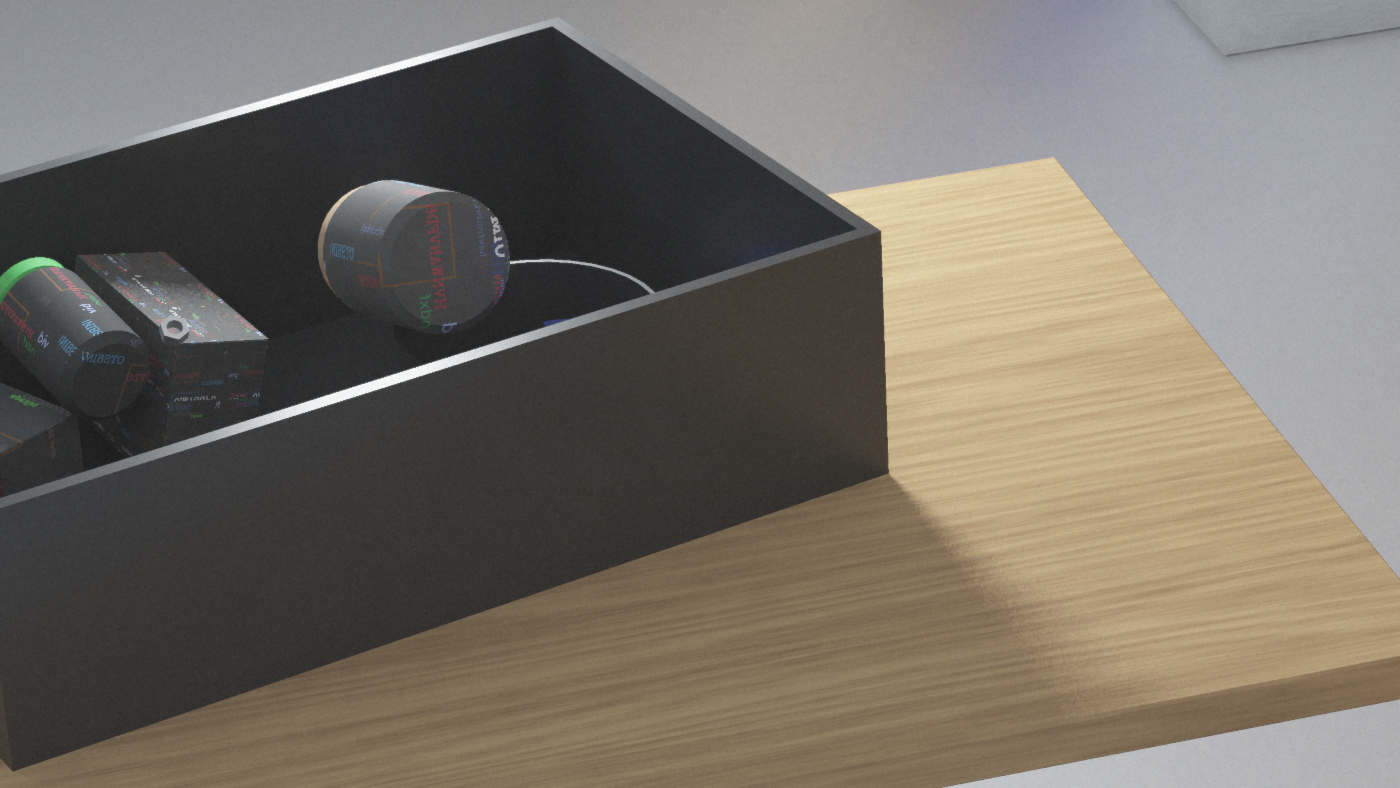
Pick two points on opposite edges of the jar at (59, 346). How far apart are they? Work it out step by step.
True size: about 6.2 cm
Endpoints: (33, 373), (104, 302)
Size in pixels = sqrt((104 - 33)^2 + (373 - 302)^2) = 100 px
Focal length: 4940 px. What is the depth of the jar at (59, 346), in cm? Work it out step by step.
Depth = focal length * true size / size in pixels = 4940 * 6.2 / 100 = 306.3 cm
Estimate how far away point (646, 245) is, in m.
3.28
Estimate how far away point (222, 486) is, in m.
2.84
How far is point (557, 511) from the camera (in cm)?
297.2
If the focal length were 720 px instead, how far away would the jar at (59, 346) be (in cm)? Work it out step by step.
Depth = focal length * true size / size in pixels = 720 * 6.2 / 100 = 44.6 cm
